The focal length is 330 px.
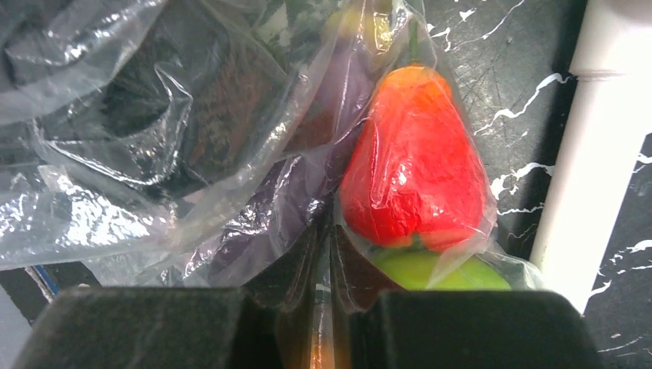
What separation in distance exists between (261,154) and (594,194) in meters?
0.134

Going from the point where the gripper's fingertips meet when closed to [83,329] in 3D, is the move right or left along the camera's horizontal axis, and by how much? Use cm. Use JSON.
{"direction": "left", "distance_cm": 2.1}

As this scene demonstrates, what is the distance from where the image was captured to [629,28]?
111 mm

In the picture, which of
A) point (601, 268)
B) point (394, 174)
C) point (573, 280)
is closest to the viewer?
point (394, 174)

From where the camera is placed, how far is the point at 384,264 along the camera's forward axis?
0.125 meters

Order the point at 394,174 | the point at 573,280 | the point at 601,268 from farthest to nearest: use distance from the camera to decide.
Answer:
1. the point at 601,268
2. the point at 573,280
3. the point at 394,174

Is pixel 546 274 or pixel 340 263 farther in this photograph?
pixel 546 274

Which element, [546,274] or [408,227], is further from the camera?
[546,274]

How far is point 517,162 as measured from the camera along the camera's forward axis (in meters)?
0.161

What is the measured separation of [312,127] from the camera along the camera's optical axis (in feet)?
0.470

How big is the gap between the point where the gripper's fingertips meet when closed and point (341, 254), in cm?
4.5

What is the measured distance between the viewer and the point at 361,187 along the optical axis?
0.414 ft

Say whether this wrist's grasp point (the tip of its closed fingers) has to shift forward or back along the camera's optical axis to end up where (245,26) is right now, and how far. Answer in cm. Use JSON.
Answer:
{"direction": "forward", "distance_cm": 2.3}

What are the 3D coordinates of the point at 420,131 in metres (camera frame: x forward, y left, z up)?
(0.123, -0.035, 0.021)

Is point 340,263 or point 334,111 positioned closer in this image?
point 340,263

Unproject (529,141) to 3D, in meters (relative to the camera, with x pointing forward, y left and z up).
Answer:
(0.157, -0.096, 0.022)

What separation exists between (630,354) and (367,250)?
0.159 m

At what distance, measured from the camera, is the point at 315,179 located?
152mm

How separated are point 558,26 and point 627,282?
12.7cm

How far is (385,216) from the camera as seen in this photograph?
0.121 m

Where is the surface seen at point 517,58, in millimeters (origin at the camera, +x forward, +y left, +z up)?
(149, -86, 59)

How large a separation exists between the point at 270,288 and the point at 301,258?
2.4 centimetres

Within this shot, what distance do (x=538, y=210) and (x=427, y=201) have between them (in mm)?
82

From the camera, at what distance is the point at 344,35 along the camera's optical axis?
158 mm

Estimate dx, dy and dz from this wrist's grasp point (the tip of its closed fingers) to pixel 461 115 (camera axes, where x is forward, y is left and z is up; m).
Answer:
(0.012, -0.068, 0.054)

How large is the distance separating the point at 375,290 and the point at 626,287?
196 mm

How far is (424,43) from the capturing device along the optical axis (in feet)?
0.510
